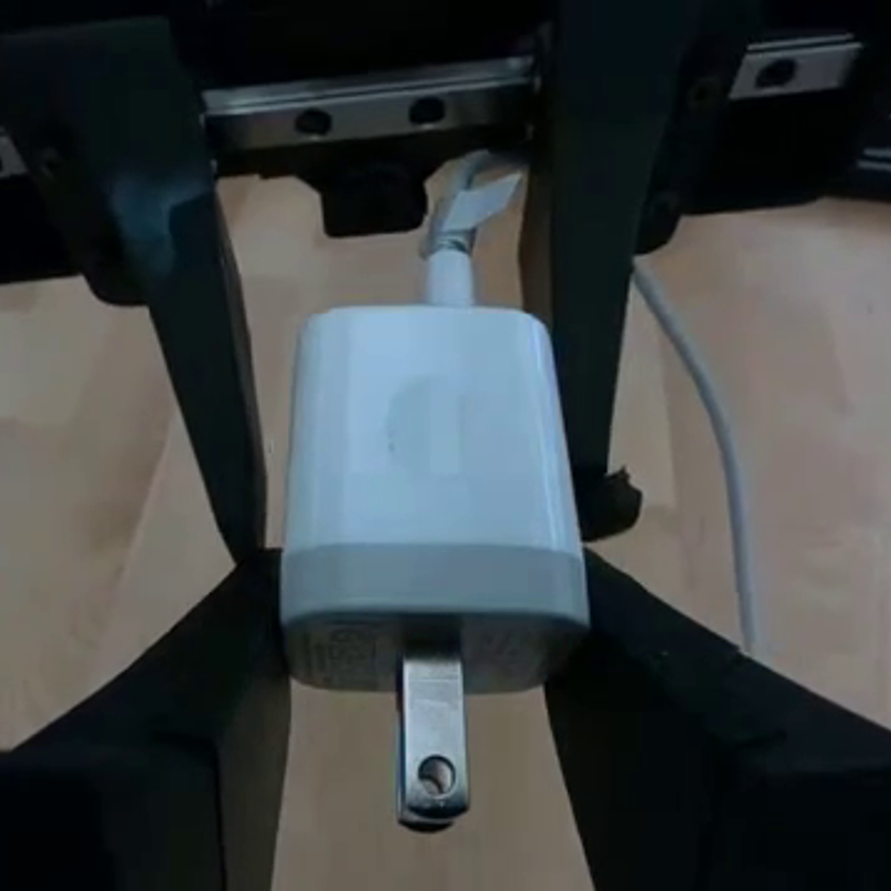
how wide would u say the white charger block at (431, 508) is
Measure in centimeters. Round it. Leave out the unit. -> 3
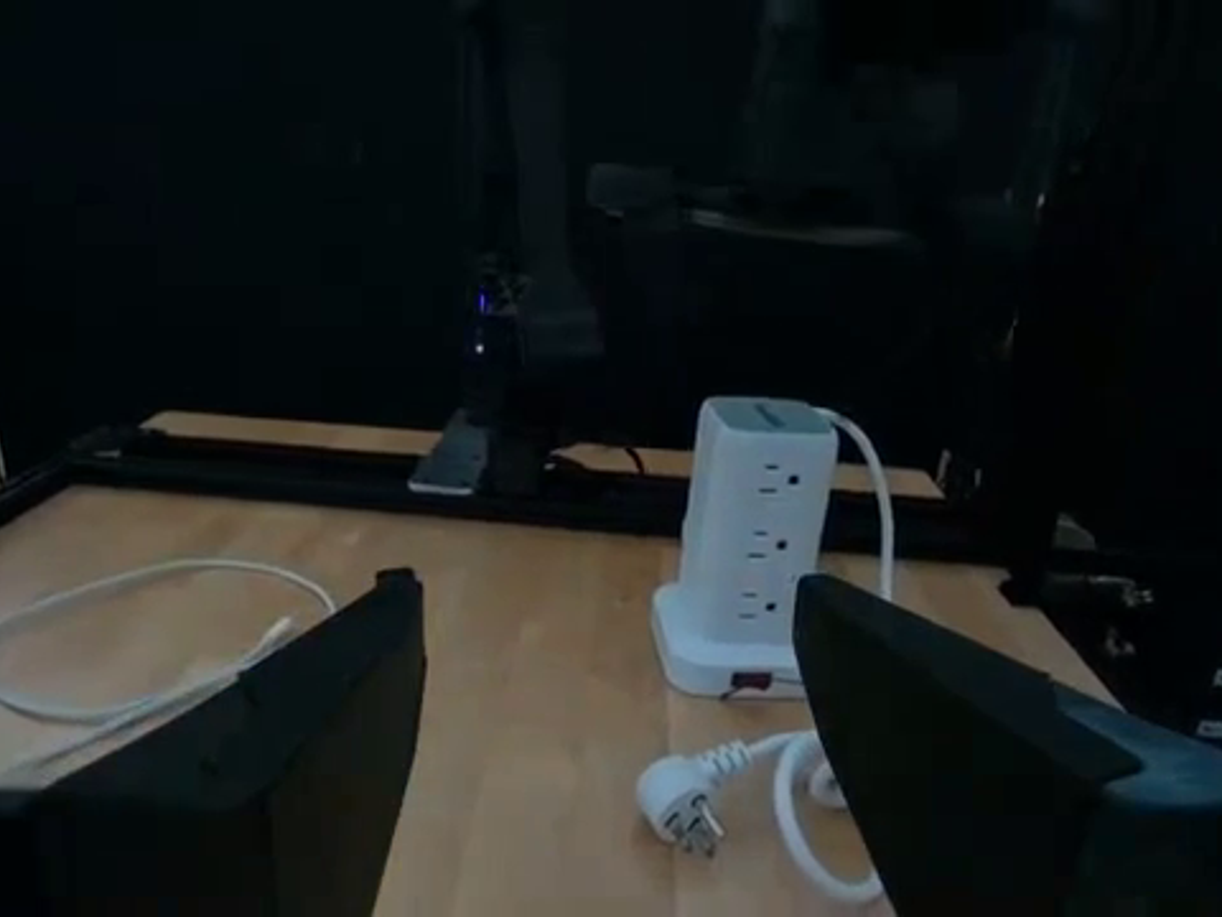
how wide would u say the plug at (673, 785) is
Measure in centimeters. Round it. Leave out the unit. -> 3
